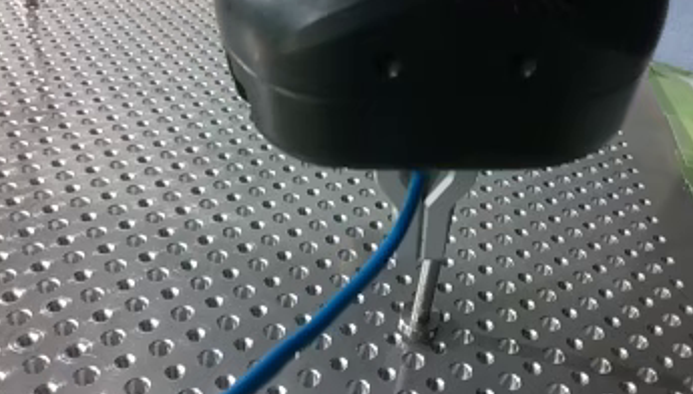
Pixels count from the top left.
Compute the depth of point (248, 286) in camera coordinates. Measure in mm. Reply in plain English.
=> From where the picture was taken, point (248, 286) is about 280 millimeters away.
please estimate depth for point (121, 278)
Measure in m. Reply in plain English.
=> From where the picture was taken, point (121, 278) is about 0.277 meters away.
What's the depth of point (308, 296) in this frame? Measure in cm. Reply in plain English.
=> The camera sees point (308, 296) at a depth of 27.8 centimeters.
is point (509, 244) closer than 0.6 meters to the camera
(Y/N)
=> Y.
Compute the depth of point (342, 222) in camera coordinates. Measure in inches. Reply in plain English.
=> Point (342, 222) lies at roughly 12.9 inches from the camera.
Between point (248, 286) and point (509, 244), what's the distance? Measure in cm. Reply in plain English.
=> Point (509, 244) lies at a distance from point (248, 286) of about 14.2 centimeters.
